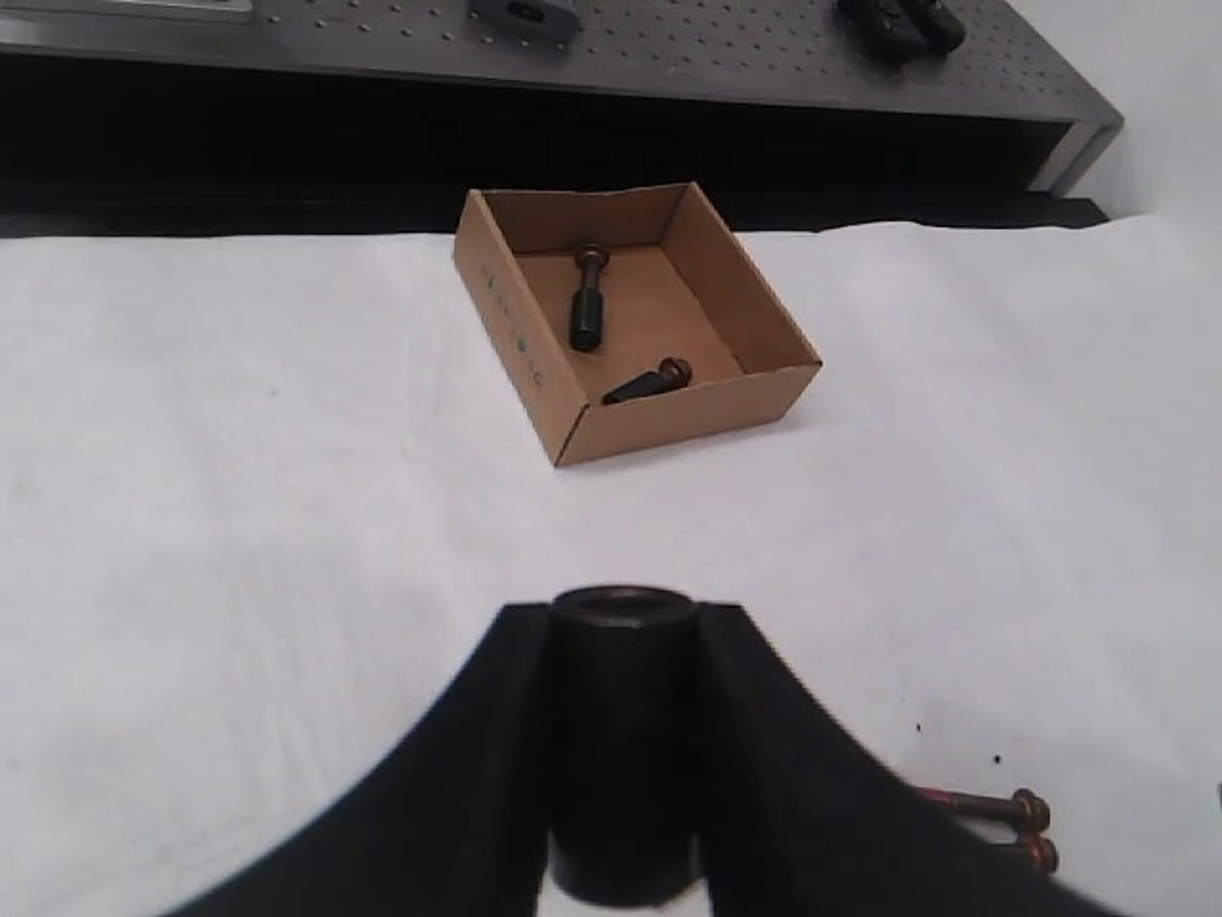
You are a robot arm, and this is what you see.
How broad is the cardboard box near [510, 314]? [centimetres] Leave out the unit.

15.8

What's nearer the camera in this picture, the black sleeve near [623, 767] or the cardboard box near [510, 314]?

black sleeve

